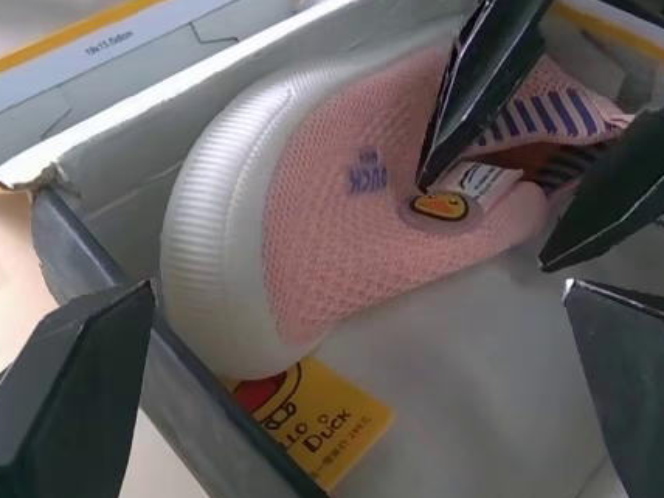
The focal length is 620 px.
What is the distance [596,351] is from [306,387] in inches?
3.88

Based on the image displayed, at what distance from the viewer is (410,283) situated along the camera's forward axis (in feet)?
0.586

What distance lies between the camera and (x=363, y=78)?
18.1 cm

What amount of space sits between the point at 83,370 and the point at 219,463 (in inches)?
1.98

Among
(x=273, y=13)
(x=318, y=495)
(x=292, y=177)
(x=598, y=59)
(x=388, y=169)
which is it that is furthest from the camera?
(x=273, y=13)

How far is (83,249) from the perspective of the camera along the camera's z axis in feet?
0.409

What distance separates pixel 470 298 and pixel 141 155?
0.370ft

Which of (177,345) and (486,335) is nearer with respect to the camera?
(177,345)

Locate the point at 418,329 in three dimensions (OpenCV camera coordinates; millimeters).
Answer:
(27, 26, 195)

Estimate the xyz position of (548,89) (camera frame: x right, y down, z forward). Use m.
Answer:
(0.073, -0.054, 0.210)

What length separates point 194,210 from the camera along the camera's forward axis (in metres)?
0.146

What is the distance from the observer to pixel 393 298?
20.2 centimetres

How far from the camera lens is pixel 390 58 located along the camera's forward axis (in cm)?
19.2

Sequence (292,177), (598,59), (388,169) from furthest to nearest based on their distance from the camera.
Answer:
(598,59) → (388,169) → (292,177)

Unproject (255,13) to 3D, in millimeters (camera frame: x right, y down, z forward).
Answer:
(-32, -99, 259)

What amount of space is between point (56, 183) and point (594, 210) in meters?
0.143

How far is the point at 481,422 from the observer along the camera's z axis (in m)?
0.175

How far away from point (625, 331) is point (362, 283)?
0.291ft

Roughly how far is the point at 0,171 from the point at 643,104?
0.206 metres

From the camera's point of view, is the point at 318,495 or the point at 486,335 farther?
the point at 486,335

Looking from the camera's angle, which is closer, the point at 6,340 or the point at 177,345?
the point at 177,345

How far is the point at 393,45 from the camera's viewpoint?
20.0cm

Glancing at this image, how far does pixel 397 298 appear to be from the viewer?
0.202 m
